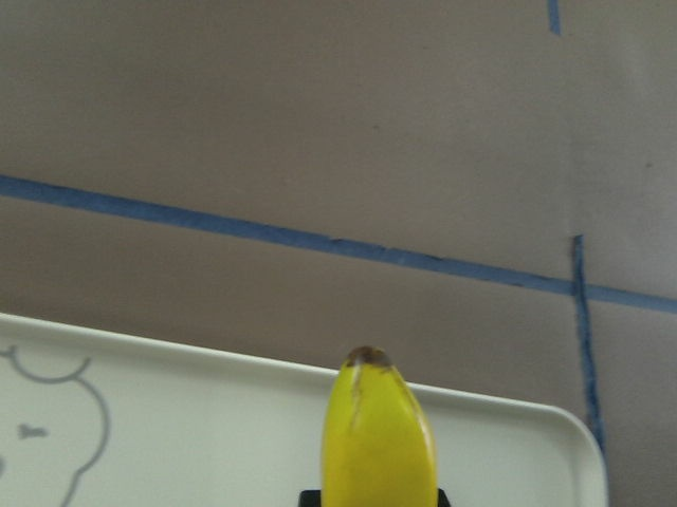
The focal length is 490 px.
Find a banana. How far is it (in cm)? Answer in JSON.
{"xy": [379, 464], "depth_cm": 13.3}
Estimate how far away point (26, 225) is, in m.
0.22
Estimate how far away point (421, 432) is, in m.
0.13
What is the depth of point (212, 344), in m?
0.24
